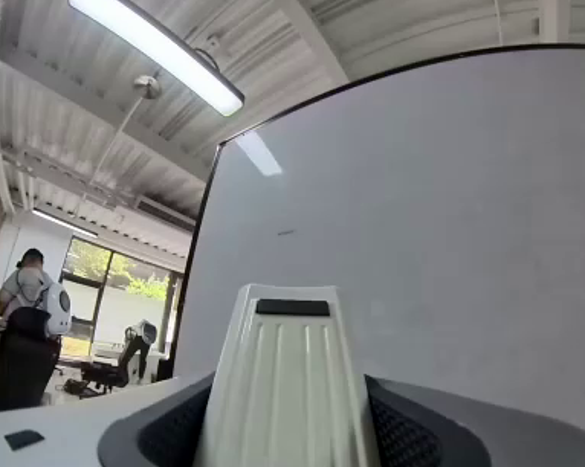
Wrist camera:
(1) What's the distance between the surface at x=333, y=263 and the white ribbed plastic eraser seen at x=284, y=412? (in cm)
Solution: 23.5
(2) Measure the straight-line distance from the surface at x=206, y=283 to the surface at x=203, y=368. (in cm)
Solution: 15.1
(3) Less than 3 cm from the camera: is that where the white ribbed plastic eraser seen at x=284, y=412 is? (Y/N)
Solution: N.
(4) Give the 3D distance separating the surface at x=426, y=52 and the surface at x=468, y=167. (in cm)
Solution: 152.0
(5) The surface at x=206, y=283 is how far from the camera? (in cm)
Solution: 40.3
(6) Please report the distance between the lens and the surface at x=480, y=209. (in cm)
Solution: 22.3
(7) Estimate the camera's range to the surface at x=203, y=368. (in cm)
Solution: 32.9
